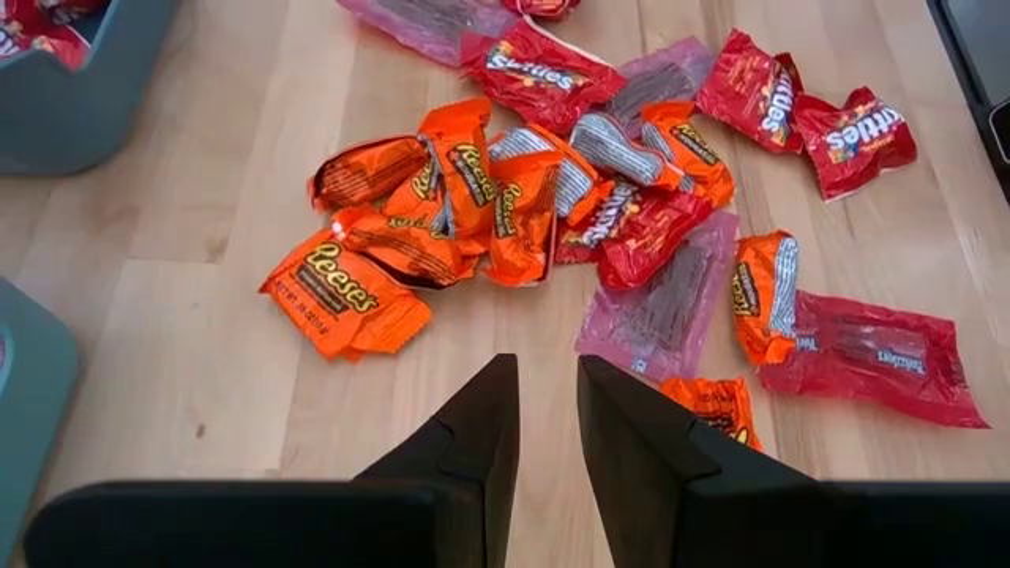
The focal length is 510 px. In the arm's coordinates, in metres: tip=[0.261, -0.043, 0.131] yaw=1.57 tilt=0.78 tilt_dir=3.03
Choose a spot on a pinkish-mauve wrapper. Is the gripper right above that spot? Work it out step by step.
Pinkish-mauve wrapper: at (611, 340)
Where the gripper would land: (500, 454)
Gap right in the image: about 0.056 m
Gap up in the image: about 0.057 m
Image right, in the arm's axes = (cos(yaw), sin(yaw)) = (cos(1.57), sin(1.57)) = (0.001, 1.000)
Image up, in the arm's axes = (-sin(yaw), cos(yaw)) = (-1.000, 0.001)
Move = gap right * image right + gap up * image up = 0.056 * (0.001, 1.000) + 0.057 * (-1.000, 0.001) = (-0.057, 0.056) m
New position = tip + move = (0.261, -0.043) + (-0.057, 0.056) = (0.204, 0.013) m
Length of the move = sqrt((-0.057)^2 + 0.056^2) = 0.080 m
Lined up (within 0.02 m)? 0.080 >= 0.02, so no
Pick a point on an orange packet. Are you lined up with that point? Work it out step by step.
Orange packet: at (355, 313)
Where the gripper would land: (500, 454)
Gap right in the image: about -0.070 m
Gap up in the image: about 0.062 m
Image right, in the arm's axes = (cos(yaw), sin(yaw)) = (cos(1.57), sin(1.57)) = (0.001, 1.000)
Image up, in the arm's axes = (-sin(yaw), cos(yaw)) = (-1.000, 0.001)
Move = gap right * image right + gap up * image up = -0.070 * (0.001, 1.000) + 0.062 * (-1.000, 0.001) = (-0.062, -0.070) m
New position = tip + move = (0.261, -0.043) + (-0.062, -0.070) = (0.199, -0.113) m
Length of the move = sqrt((-0.062)^2 + (-0.070)^2) = 0.094 m
Lined up (within 0.02 m)? 0.094 >= 0.02, so no
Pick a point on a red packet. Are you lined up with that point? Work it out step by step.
Red packet: at (857, 134)
Where the gripper would land: (500, 454)
Gap right in the image: about 0.214 m
Gap up in the image: about 0.183 m
Image right, in the arm's axes = (cos(yaw), sin(yaw)) = (cos(1.57), sin(1.57)) = (0.001, 1.000)
Image up, in the arm's axes = (-sin(yaw), cos(yaw)) = (-1.000, 0.001)
Move = gap right * image right + gap up * image up = 0.214 * (0.001, 1.000) + 0.183 * (-1.000, 0.001) = (-0.183, 0.214) m
New position = tip + move = (0.261, -0.043) + (-0.183, 0.214) = (0.078, 0.171) m
Length of the move = sqrt((-0.183)^2 + 0.214^2) = 0.282 m
Lined up (within 0.02 m)? 0.282 >= 0.02, so no
